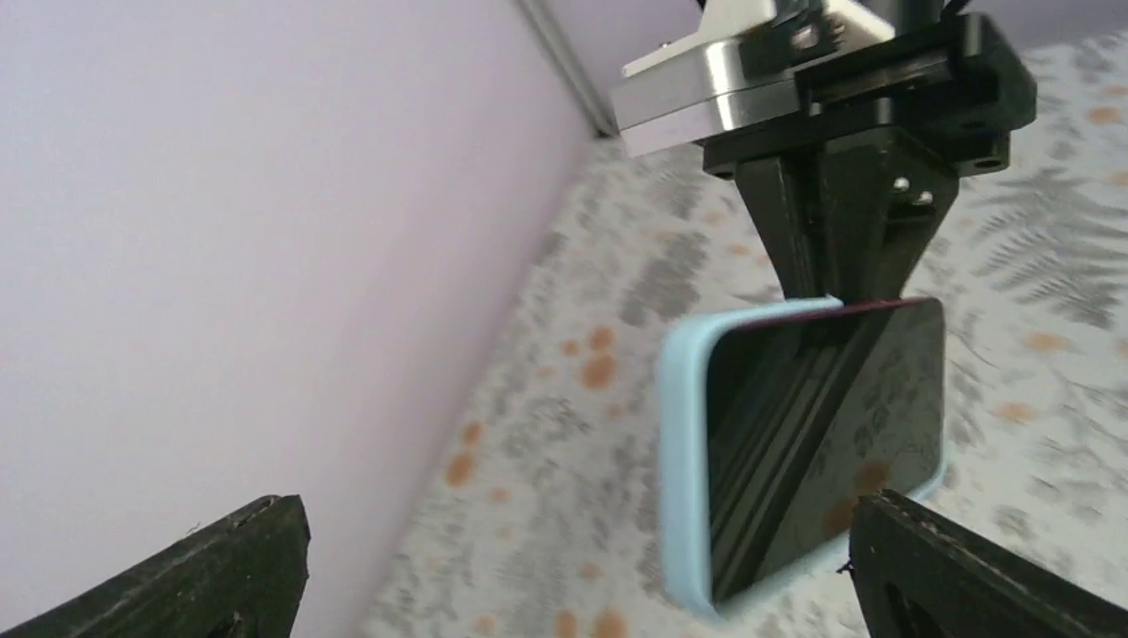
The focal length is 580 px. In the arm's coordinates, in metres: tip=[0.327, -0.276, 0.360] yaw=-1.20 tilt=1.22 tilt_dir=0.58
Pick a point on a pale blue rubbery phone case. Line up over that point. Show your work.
Pale blue rubbery phone case: pixel (691, 339)
Going straight down, the gripper lands at: (692, 602)
Error right in the image ≈ 0.019 m
Error up in the image ≈ 0.044 m
Image right, in the arm's axes = (cos(yaw), sin(yaw)) = (cos(-1.20), sin(-1.20)) = (0.362, -0.932)
Image up, in the arm's axes = (-sin(yaw), cos(yaw)) = (0.932, 0.362)
Move = error right * image right + error up * image up = 0.019 * (0.362, -0.932) + 0.044 * (0.932, 0.362) = (0.048, -0.002) m
Goal = tip + move = (0.327, -0.276) + (0.048, -0.002) = (0.375, -0.278) m
Distance to move = sqrt(0.048^2 + (-0.002)^2) = 0.048 m
Lined up already (within 0.02 m)? 0.048 >= 0.02, so no
